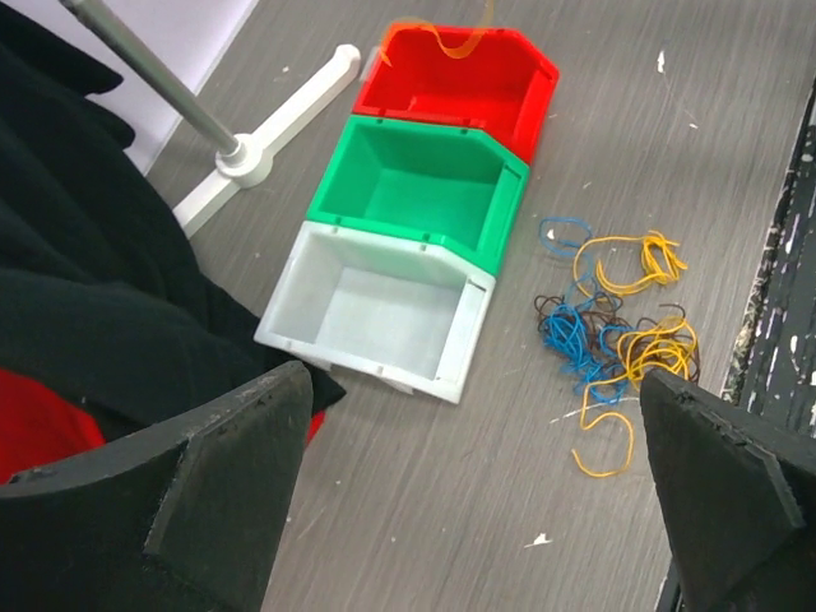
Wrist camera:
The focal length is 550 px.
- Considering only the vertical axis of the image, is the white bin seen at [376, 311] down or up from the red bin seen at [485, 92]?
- Down
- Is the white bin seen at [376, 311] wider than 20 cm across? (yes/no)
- No
